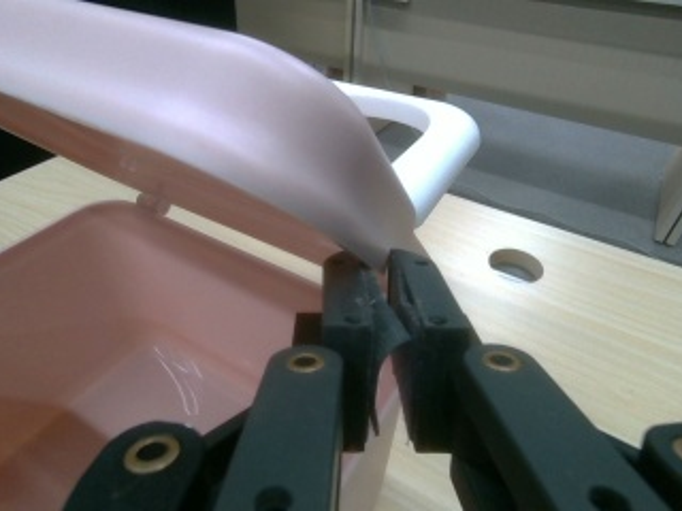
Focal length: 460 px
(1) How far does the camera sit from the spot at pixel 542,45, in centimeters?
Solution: 136.4 cm
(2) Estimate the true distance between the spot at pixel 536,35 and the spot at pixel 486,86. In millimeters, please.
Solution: 203 mm
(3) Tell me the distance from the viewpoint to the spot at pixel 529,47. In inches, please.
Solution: 54.5 in
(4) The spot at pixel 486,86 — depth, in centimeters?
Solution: 151.0 cm
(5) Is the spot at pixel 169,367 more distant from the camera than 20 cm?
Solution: yes
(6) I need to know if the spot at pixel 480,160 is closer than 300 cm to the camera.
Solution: yes
